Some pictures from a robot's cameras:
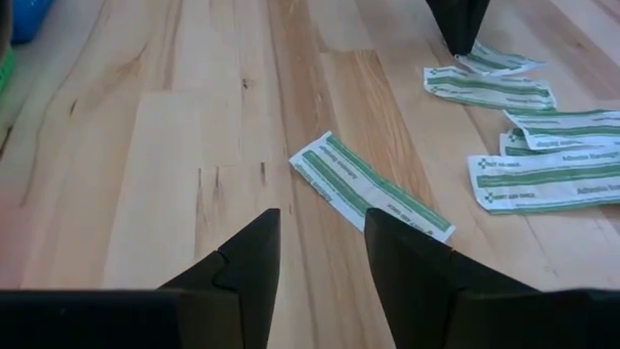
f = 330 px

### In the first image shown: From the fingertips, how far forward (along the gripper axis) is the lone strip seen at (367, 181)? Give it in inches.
3.0

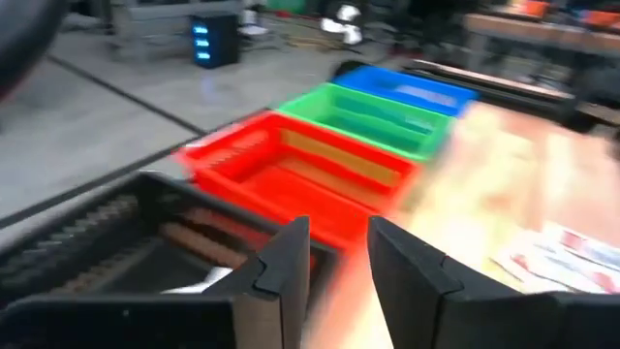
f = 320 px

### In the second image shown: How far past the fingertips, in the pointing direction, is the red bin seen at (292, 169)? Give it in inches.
7.9

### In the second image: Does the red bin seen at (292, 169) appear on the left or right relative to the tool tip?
left

